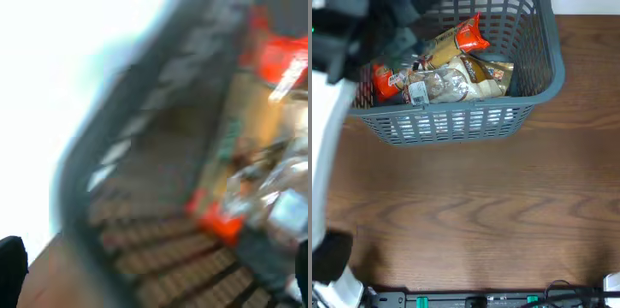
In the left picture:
Question: How far off is the packets located at <270, 102> from whoever took this picture?
[a] 494 millimetres
[b] 312 millimetres
Answer: b

Question: Can you estimate how far the point at <187, 13> is from the packets located at <270, 102>?
[a] 133 millimetres
[b] 206 millimetres
Answer: a

Question: What's the camera's distance to the point at <6, 249>?
[a] 85 millimetres
[b] 51 millimetres
[c] 143 millimetres
Answer: a

Question: Guess how far the point at <203, 15> is from the lens.
[a] 593 millimetres
[b] 281 millimetres
Answer: b

Question: What's the range from the camera to the point at <171, 145>?
[a] 863 millimetres
[b] 575 millimetres
[c] 256 millimetres
[d] 383 millimetres
Answer: d

